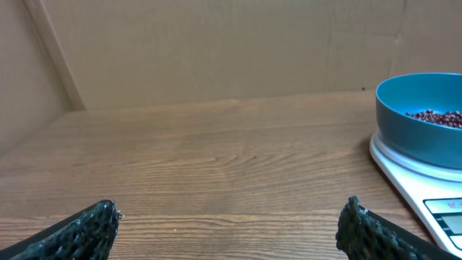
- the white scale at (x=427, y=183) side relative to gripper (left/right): right
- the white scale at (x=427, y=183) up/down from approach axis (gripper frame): down 10.6 cm
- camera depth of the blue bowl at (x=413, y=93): 36.1 cm
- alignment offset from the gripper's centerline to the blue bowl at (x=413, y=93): right 28.3 cm / down 3.5 cm
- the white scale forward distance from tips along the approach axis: 15.0 cm
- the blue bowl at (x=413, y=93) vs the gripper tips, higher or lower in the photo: higher
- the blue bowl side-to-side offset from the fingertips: right 28.3 cm
